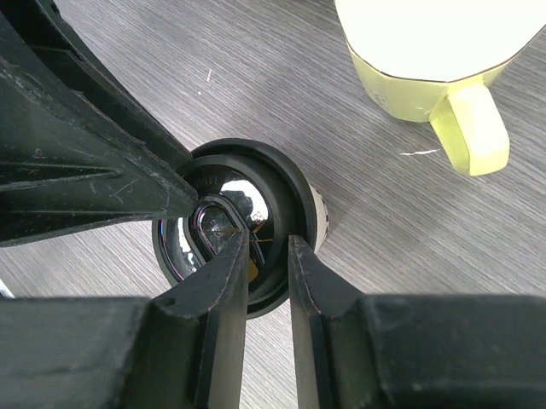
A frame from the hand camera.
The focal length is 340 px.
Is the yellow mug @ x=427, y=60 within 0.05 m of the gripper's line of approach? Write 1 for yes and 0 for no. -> 0
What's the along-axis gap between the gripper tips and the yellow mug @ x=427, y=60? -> 1.8 in.
